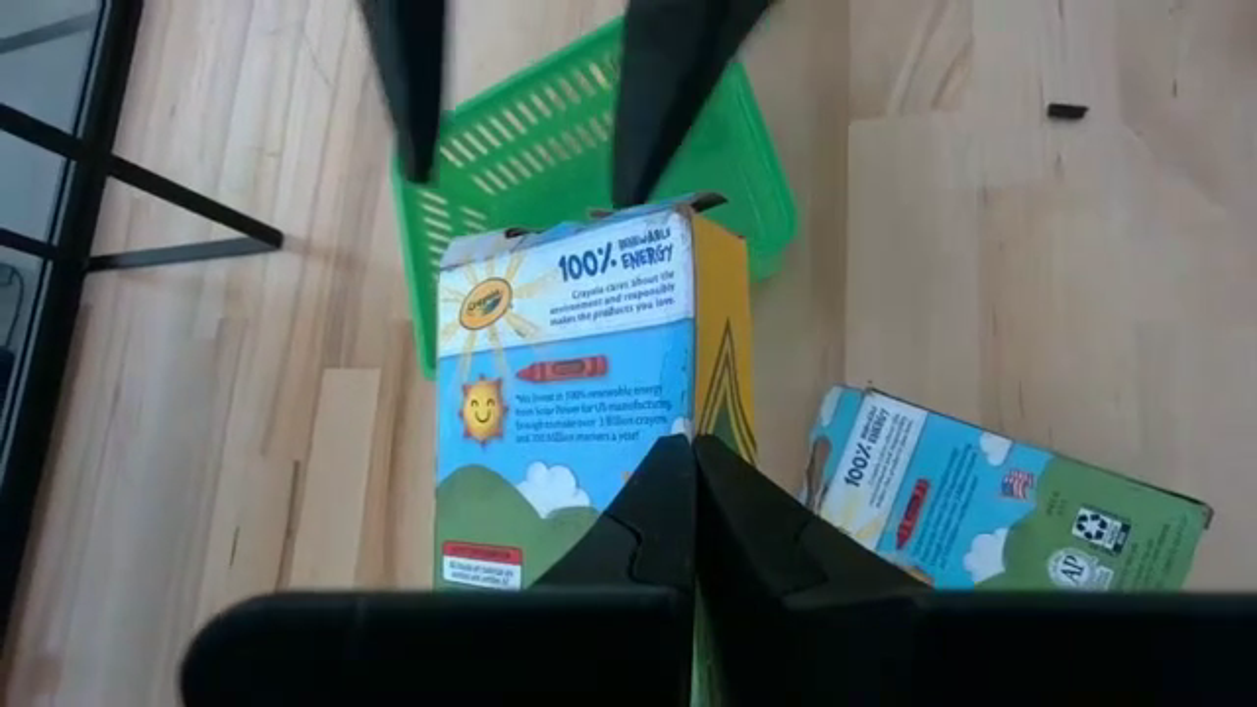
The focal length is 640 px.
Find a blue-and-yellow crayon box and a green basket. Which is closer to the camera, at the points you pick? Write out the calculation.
Blue-and-yellow crayon box: pixel (596, 311), depth ≈ 12.0 cm
Green basket: pixel (521, 173), depth ≈ 30.7 cm
Depths: 12.0 < 30.7
Answer: blue-and-yellow crayon box
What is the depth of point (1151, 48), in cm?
22.3
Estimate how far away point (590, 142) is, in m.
0.297
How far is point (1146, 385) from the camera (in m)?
0.206
